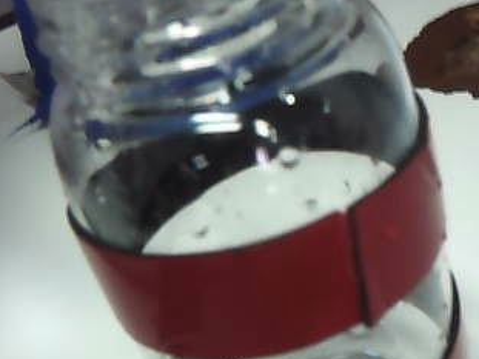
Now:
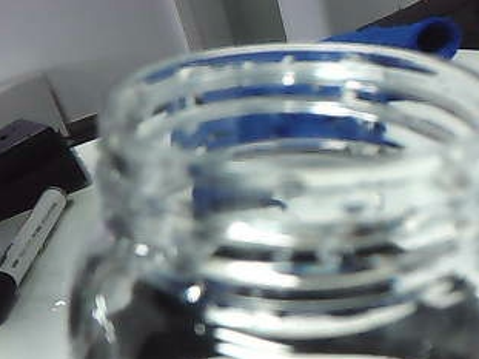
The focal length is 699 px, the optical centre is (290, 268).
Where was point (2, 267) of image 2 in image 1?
out of view
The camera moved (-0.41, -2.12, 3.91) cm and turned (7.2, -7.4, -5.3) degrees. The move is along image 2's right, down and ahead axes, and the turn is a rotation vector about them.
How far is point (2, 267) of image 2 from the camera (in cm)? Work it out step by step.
In image 1: out of view, so can't triangulate
Estimated depth ≈ 36.5 cm
